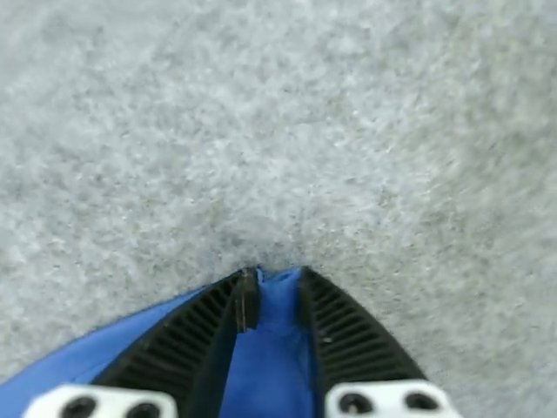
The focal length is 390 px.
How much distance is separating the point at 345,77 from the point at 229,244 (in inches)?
2.21

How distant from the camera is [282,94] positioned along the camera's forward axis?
10.2 centimetres

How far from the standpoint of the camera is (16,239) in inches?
4.47

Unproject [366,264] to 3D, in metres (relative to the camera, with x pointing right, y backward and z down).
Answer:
(0.030, -0.122, 0.018)

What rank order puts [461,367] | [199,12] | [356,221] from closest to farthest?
[199,12]
[356,221]
[461,367]

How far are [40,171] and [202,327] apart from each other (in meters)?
0.060

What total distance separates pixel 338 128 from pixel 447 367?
0.310 feet

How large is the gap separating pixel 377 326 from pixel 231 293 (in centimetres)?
4.0

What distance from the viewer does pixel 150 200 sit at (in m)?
0.111

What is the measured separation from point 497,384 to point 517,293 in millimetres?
39

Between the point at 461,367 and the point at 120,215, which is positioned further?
the point at 461,367

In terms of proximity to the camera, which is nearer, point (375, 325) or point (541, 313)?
point (375, 325)

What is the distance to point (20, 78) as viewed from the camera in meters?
0.098

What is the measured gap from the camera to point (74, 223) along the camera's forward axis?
0.112 meters

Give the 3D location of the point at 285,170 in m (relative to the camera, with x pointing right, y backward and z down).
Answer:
(0.005, -0.109, -0.010)

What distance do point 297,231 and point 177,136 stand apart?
0.141 feet

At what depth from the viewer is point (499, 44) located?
0.326ft

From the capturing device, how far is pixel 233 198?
11.2 cm

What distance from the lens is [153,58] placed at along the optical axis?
9.8 cm

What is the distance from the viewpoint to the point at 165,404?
7.2 centimetres

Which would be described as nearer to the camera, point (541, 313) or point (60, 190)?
point (60, 190)

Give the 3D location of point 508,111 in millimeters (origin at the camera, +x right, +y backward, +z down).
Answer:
(64, -106, -25)

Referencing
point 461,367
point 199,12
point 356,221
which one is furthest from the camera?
point 461,367
